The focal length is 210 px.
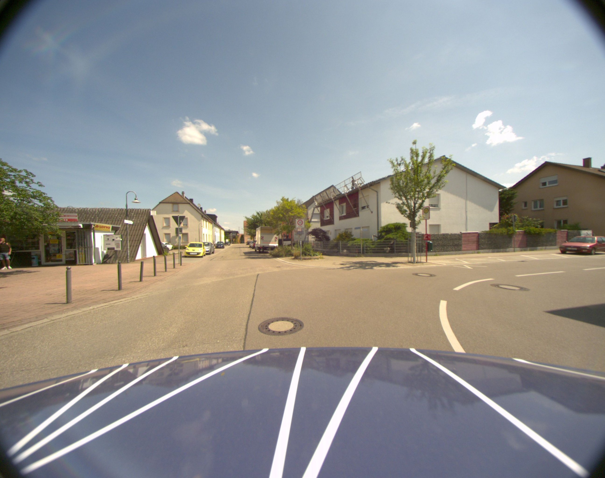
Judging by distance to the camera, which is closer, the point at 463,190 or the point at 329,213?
the point at 463,190

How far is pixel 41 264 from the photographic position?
1341cm

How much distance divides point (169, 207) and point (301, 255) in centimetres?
3667

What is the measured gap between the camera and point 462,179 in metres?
20.4

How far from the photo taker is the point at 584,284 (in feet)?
24.1

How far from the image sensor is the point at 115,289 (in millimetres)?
6420

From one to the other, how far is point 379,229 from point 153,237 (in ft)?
65.9

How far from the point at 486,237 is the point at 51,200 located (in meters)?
28.4

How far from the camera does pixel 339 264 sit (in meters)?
13.2

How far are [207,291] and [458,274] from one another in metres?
10.3

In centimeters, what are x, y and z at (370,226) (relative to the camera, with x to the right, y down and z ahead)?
(616, -133, 1961)

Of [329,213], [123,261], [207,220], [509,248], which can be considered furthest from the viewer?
[207,220]

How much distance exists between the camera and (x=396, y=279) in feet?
27.7

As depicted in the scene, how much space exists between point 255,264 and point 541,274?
1455 cm

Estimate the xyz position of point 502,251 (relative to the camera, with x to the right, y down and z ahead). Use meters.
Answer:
(16.94, 0.86, 18.14)

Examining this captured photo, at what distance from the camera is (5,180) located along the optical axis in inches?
363

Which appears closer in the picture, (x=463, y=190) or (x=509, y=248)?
(x=509, y=248)

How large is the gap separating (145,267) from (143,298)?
898 cm

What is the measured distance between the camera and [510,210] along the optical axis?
28.4 m

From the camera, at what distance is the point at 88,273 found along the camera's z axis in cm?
1101

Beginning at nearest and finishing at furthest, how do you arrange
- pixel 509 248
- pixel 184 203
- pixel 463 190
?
pixel 509 248, pixel 463 190, pixel 184 203

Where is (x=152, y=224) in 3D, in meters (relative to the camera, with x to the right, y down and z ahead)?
(-13.04, -1.46, 18.31)

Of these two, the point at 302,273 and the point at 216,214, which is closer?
the point at 302,273
